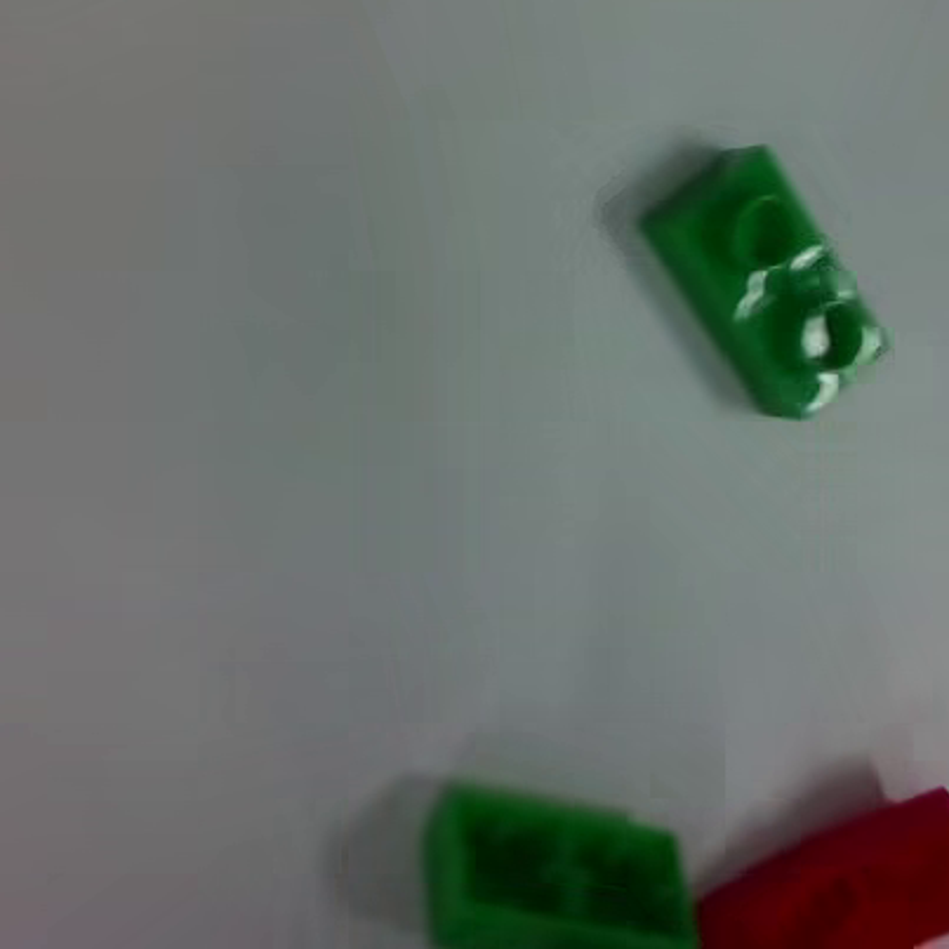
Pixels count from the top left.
1. Tell me the distance between the camera and the red block seen at 893,879.
7.3 inches
2. How long is the green block seen at 752,264 from one end to the other?
1.2 inches
3. The green block seen at 752,264 width?
0.7 inches
